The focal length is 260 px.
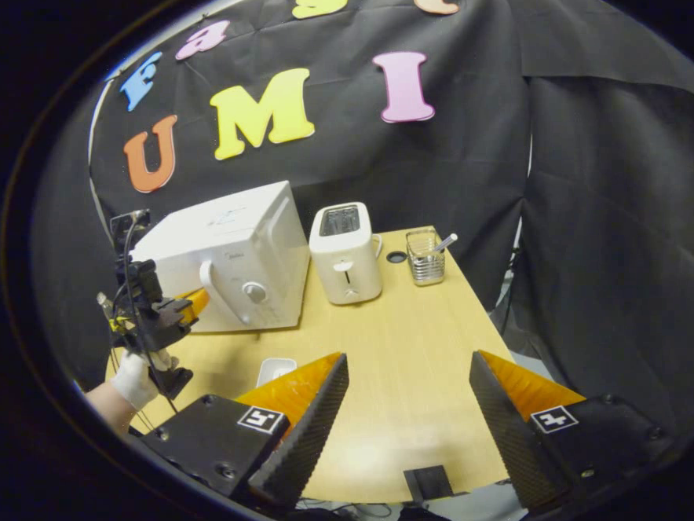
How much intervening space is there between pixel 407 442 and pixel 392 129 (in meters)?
0.862

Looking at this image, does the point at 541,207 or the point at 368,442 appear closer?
the point at 368,442

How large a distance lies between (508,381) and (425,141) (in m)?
0.797

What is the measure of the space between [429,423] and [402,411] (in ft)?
0.153

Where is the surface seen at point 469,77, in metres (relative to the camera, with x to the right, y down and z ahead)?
(0.342, -0.684, 0.526)

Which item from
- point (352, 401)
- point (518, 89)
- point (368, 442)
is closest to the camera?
point (368, 442)

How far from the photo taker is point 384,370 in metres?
0.377

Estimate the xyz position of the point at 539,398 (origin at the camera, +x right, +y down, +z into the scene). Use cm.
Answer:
(7.4, 6.7, 6.4)

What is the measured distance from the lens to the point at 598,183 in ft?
1.186

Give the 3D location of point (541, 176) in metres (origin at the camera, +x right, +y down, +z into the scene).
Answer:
(0.622, -0.327, 0.598)

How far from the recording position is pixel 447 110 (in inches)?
24.20

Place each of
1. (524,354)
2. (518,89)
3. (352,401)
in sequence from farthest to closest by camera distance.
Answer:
(524,354), (518,89), (352,401)

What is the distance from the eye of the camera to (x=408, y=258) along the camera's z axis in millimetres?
580

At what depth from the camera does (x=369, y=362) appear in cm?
39.9

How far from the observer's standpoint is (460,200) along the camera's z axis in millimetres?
782

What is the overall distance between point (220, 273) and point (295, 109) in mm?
627

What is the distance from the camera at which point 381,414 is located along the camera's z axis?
12.09 inches

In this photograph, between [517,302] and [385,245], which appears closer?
[385,245]

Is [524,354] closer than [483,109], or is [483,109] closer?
[483,109]

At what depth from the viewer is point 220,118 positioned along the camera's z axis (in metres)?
0.659

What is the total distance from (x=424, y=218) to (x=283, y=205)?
510mm

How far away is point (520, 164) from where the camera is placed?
65.3 centimetres

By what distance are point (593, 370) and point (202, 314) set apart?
3.664ft
